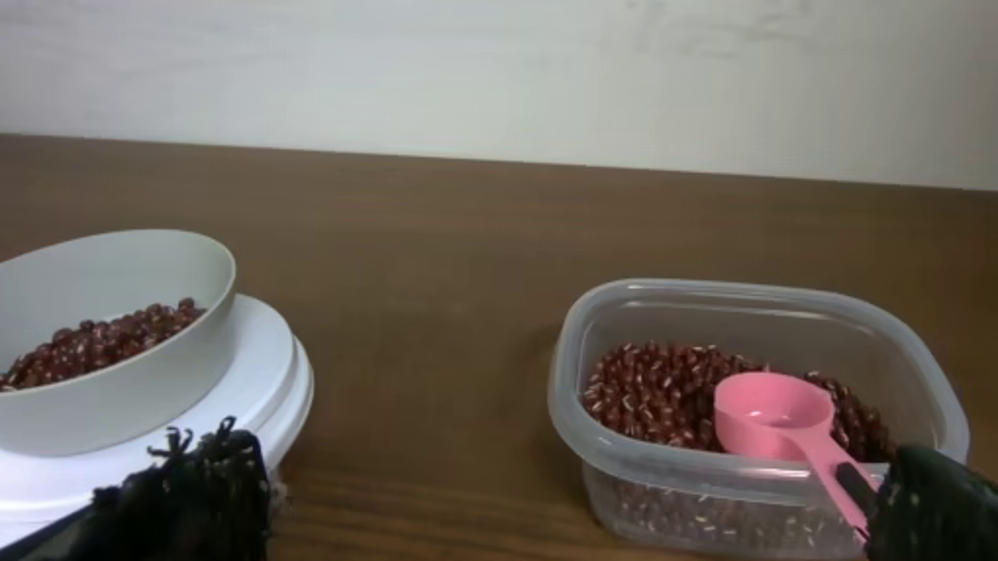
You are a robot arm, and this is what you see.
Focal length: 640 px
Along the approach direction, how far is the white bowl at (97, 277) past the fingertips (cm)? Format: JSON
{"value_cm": 21}

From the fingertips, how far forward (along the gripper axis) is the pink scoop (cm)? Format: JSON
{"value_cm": 15}

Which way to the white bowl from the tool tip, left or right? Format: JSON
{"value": "left"}

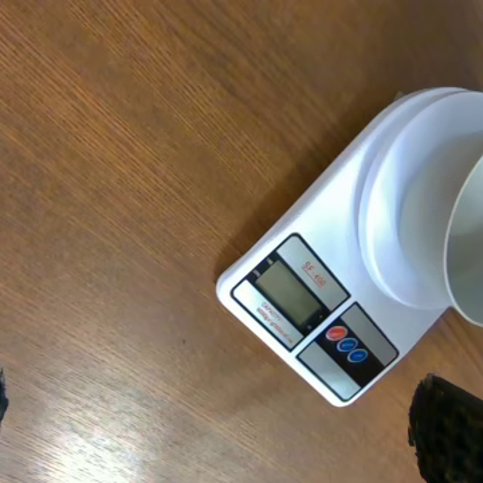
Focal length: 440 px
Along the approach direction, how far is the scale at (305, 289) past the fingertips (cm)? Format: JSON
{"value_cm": 17}

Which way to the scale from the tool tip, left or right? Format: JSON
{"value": "right"}

